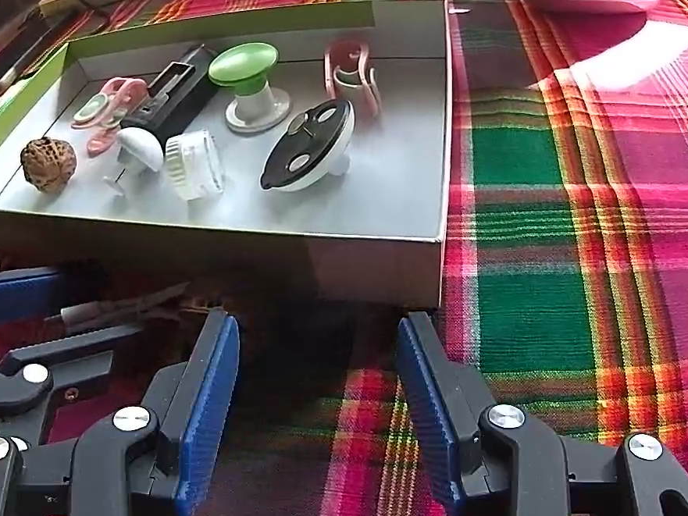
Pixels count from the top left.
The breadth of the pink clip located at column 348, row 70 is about 0.9 inches.
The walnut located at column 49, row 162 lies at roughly 8.2 inches from the camera.
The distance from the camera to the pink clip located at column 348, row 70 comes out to 8.8 inches.
